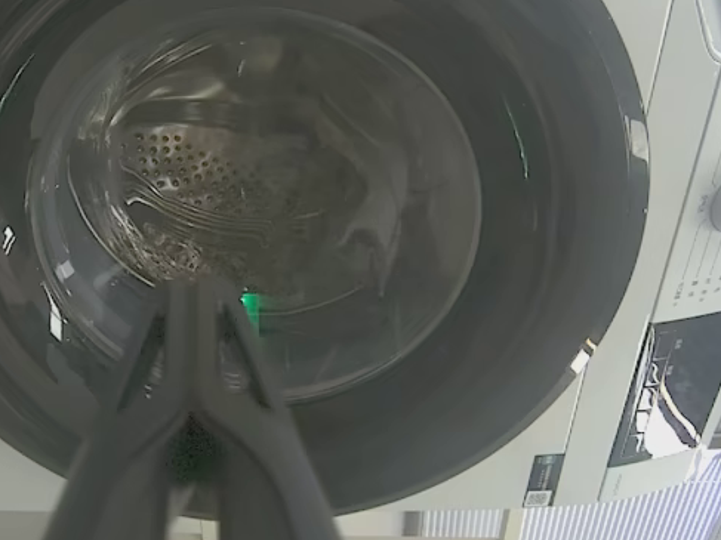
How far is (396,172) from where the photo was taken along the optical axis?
507 millimetres

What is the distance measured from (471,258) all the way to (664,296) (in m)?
0.15

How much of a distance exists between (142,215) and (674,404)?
1.429 feet

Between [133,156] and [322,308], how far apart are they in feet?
0.59

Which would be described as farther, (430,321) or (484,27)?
(430,321)

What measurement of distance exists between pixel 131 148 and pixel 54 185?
5.9cm

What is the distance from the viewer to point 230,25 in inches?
16.94

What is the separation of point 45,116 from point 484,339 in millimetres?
325

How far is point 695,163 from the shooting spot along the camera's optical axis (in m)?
0.50

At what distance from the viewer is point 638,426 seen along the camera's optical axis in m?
0.63

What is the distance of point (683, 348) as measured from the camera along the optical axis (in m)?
0.59

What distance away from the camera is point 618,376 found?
1.962ft

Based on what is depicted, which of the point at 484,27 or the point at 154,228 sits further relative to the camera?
the point at 154,228

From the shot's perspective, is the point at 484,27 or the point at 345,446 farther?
the point at 345,446

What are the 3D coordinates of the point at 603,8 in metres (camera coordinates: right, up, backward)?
(0.128, 0.141, -0.412)

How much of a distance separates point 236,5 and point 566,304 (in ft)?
0.91

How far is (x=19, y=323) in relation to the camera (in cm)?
47.9

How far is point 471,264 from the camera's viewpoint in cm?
50.9

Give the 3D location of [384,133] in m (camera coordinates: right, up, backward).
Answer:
(0.015, 0.090, -0.491)

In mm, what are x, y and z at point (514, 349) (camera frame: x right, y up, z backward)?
(100, -52, -521)

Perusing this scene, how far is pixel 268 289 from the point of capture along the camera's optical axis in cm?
55.6
